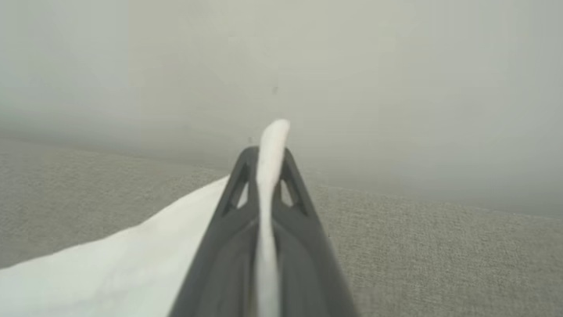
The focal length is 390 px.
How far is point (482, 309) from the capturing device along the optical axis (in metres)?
0.184

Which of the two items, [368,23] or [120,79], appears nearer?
[368,23]

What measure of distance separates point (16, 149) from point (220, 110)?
201 mm

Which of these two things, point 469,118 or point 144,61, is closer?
point 469,118

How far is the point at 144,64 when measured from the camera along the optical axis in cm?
43.0

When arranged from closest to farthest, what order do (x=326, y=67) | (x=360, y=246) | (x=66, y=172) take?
(x=360, y=246) → (x=66, y=172) → (x=326, y=67)

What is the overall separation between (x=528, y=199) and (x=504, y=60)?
0.499 ft

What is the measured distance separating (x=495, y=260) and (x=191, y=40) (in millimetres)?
334

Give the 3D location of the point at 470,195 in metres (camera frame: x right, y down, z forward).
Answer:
(0.198, 0.038, 0.402)

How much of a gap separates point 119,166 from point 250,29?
0.177 meters

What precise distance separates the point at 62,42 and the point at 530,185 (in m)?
0.535

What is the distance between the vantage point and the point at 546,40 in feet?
0.981

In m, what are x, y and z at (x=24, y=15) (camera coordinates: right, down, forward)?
(-0.302, -0.169, 0.439)

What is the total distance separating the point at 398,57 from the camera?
0.343 metres

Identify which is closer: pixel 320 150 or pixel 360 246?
pixel 360 246

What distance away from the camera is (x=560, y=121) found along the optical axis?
332 mm

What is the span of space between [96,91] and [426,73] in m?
0.385

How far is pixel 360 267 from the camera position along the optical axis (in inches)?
8.27

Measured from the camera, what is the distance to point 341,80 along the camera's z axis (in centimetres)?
37.4

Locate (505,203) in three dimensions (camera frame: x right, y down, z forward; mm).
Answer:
(231, 47, 395)

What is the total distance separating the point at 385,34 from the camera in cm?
33.5

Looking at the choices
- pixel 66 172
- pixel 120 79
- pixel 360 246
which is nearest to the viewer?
pixel 360 246

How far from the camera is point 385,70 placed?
35.4 cm
